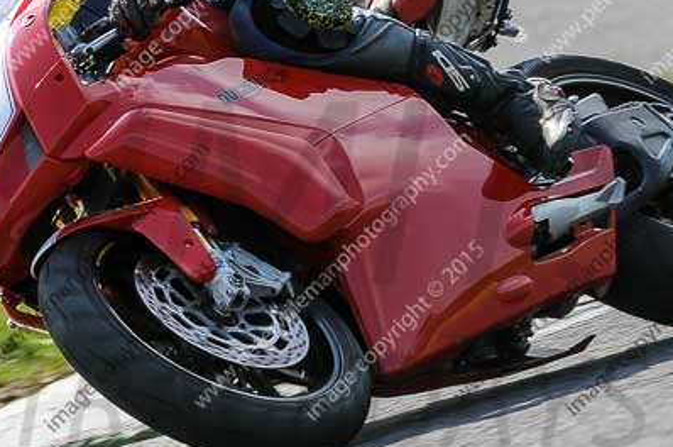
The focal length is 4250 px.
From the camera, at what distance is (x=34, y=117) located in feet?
33.1

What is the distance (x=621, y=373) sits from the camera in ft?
35.2

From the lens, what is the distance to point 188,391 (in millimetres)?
9610

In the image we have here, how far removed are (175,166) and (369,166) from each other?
783mm

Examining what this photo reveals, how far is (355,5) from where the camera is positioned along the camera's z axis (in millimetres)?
11226

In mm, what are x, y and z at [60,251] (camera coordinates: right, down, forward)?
(-648, 65, 9964)

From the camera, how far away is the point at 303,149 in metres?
10.6

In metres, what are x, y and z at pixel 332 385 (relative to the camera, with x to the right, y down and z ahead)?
(-0.01, 0.39, 10.17)

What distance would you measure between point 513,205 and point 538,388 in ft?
1.57

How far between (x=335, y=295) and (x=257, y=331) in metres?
0.59

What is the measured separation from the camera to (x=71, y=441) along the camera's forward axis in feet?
42.4

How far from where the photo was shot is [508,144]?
11.5 m

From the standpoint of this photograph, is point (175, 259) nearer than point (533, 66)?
Yes

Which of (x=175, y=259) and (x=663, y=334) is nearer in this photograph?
(x=175, y=259)

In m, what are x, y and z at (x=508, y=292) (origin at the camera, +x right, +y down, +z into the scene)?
(0.44, 0.17, 10.84)

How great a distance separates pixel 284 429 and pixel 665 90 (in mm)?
2673

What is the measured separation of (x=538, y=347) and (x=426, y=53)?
149 cm

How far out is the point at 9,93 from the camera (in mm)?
10199

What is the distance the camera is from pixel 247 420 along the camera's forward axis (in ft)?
32.0

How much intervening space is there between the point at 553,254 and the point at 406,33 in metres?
0.73
